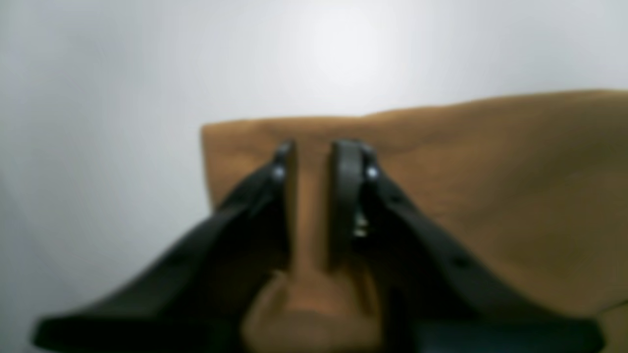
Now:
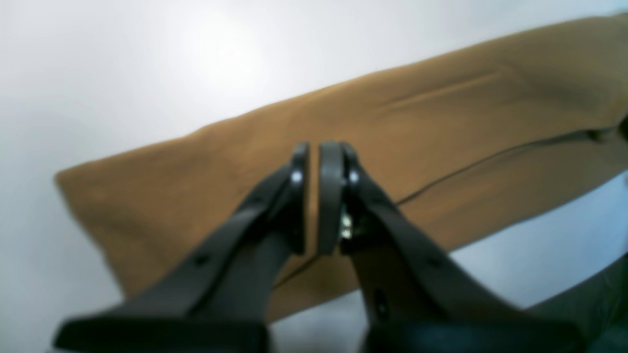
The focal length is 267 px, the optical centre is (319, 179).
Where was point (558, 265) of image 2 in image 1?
out of view
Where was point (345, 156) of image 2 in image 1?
on the gripper
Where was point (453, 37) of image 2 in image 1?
out of view
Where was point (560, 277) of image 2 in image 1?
out of view
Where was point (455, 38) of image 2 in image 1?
out of view
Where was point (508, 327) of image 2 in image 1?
on the gripper
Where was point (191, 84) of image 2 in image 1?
out of view
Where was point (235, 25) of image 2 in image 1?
out of view
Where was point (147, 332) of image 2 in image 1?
on the gripper
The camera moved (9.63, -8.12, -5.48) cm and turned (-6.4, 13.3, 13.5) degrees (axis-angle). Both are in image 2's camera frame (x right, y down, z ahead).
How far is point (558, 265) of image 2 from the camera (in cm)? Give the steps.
Match in image 1: out of view, so can't triangulate
Estimated depth ≈ 24.6 cm
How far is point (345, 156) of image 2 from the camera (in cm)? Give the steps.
Match in image 1: it moves with the camera, so can't triangulate
Estimated depth ≈ 10.4 cm
